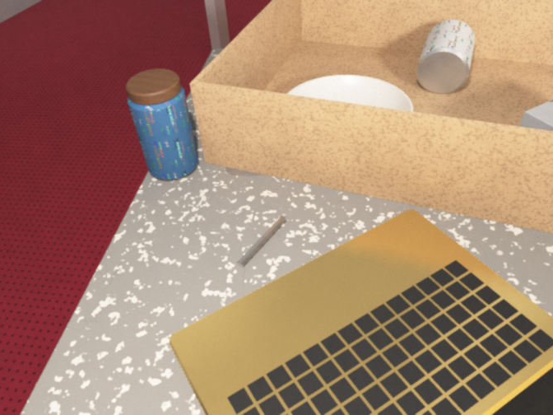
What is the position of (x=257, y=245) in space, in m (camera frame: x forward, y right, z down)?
(0.516, -0.022, 0.042)

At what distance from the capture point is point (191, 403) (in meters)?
0.40

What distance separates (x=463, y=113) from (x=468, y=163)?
0.731ft

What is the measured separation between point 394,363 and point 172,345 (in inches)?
7.78

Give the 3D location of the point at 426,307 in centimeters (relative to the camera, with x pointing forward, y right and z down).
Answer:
(44.2, 14.0, 9.3)

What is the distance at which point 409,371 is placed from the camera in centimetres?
39.8

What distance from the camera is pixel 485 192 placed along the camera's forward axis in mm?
514

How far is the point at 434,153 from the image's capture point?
504 mm

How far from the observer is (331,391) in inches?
15.32

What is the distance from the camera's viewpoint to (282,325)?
43.6 cm

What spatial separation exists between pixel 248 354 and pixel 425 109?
0.46m

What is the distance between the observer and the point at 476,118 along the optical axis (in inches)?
26.63

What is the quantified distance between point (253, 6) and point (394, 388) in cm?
264.0

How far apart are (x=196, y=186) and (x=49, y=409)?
11.99 inches

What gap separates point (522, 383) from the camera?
0.39 metres

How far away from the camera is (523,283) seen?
0.47 metres

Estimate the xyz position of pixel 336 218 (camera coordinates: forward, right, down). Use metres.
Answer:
(0.551, 0.069, 0.013)

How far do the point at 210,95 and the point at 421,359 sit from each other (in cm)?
36.8
